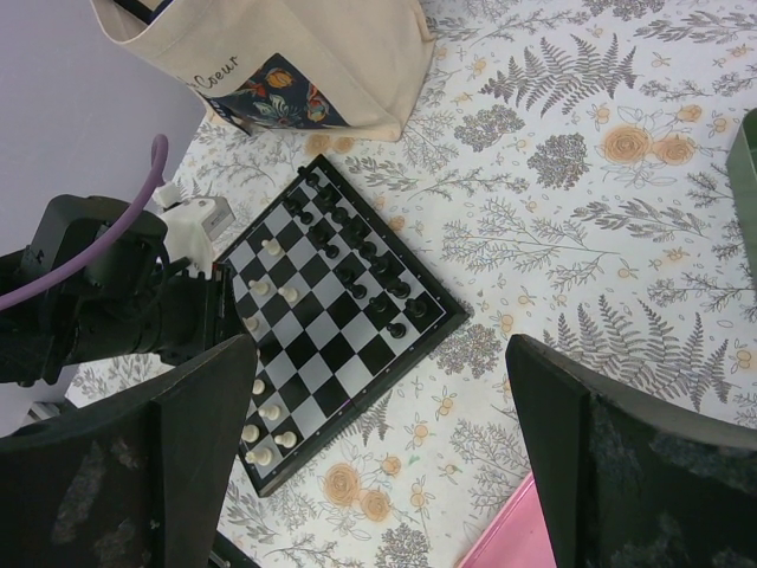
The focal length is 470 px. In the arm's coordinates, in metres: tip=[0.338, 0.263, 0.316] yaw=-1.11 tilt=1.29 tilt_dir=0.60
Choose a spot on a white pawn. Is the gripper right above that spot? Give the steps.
White pawn: at (288, 438)
Where the gripper would land: (530, 427)
Error right in the picture ≈ -0.237 m
Error up in the picture ≈ -0.002 m
Picture right, in the arm's axes = (cos(yaw), sin(yaw)) = (cos(-1.11), sin(-1.11)) = (0.445, -0.896)
Picture up, in the arm's axes = (-sin(yaw), cos(yaw)) = (0.896, 0.445)
Move = error right * picture right + error up * picture up = -0.237 * (0.445, -0.896) + (-0.002) * (0.896, 0.445) = (-0.107, 0.211) m
Target = tip + move = (0.338, 0.263) + (-0.107, 0.211) = (0.231, 0.474) m
Length of the move = sqrt((-0.107)^2 + 0.211^2) = 0.237 m
Lined up (within 0.02 m)? 0.237 >= 0.02, so no
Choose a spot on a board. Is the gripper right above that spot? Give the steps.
Board: at (332, 357)
Where the gripper would land: (530, 427)
Error right in the picture ≈ -0.186 m
Error up in the picture ≈ 0.075 m
Picture right, in the arm's axes = (cos(yaw), sin(yaw)) = (cos(-1.11), sin(-1.11)) = (0.445, -0.896)
Picture up, in the arm's axes = (-sin(yaw), cos(yaw)) = (0.896, 0.445)
Move = error right * picture right + error up * picture up = -0.186 * (0.445, -0.896) + 0.075 * (0.896, 0.445) = (-0.016, 0.200) m
Target = tip + move = (0.338, 0.263) + (-0.016, 0.200) = (0.322, 0.463) m
Length of the move = sqrt((-0.016)^2 + 0.200^2) = 0.201 m
Lined up (within 0.02 m)? 0.201 >= 0.02, so no
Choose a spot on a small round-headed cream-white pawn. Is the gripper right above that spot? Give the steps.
Small round-headed cream-white pawn: at (261, 456)
Where the gripper would land: (530, 427)
Error right in the picture ≈ -0.270 m
Error up in the picture ≈ -0.019 m
Picture right, in the arm's axes = (cos(yaw), sin(yaw)) = (cos(-1.11), sin(-1.11)) = (0.445, -0.896)
Picture up, in the arm's axes = (-sin(yaw), cos(yaw)) = (0.896, 0.445)
Move = error right * picture right + error up * picture up = -0.270 * (0.445, -0.896) + (-0.019) * (0.896, 0.445) = (-0.137, 0.233) m
Target = tip + move = (0.338, 0.263) + (-0.137, 0.233) = (0.201, 0.496) m
Length of the move = sqrt((-0.137)^2 + 0.233^2) = 0.270 m
Lined up (within 0.02 m)? 0.270 >= 0.02, so no
